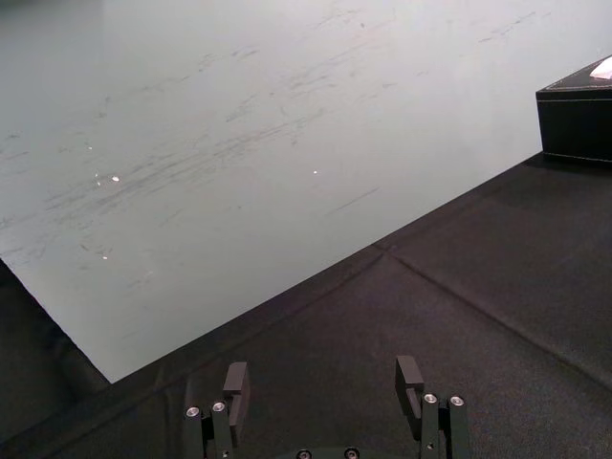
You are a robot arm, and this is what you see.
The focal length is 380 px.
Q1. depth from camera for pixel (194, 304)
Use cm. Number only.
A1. 69.0

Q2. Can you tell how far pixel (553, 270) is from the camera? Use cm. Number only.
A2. 35.7

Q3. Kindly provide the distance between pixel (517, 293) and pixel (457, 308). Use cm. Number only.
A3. 5.8

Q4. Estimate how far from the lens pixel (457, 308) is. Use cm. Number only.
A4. 38.3

